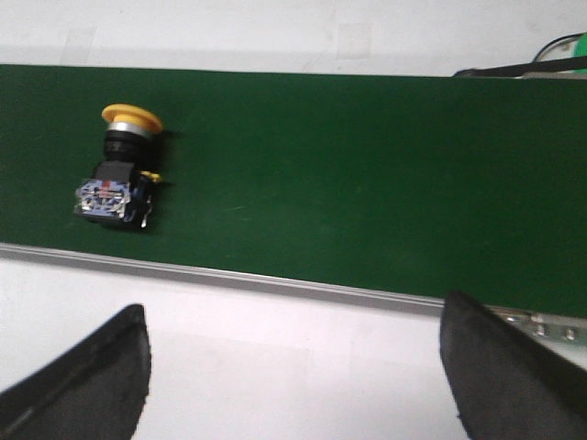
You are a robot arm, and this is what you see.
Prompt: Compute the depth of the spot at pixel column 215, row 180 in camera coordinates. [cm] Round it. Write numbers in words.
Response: Thirty-one centimetres

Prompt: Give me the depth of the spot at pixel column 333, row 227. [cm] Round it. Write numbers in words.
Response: Twenty-eight centimetres

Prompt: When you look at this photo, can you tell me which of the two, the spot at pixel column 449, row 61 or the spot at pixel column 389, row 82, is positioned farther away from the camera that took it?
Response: The spot at pixel column 449, row 61

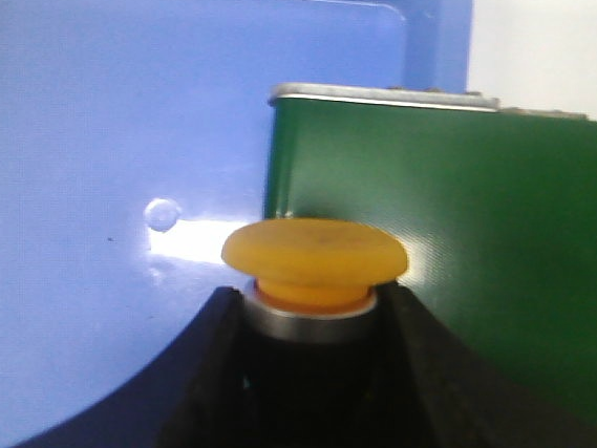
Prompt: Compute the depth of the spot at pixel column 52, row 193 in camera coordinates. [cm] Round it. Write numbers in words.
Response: Twenty-four centimetres

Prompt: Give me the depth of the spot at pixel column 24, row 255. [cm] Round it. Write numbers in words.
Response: Twenty-four centimetres

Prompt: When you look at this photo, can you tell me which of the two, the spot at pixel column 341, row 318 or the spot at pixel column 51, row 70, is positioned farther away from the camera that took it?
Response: The spot at pixel column 51, row 70

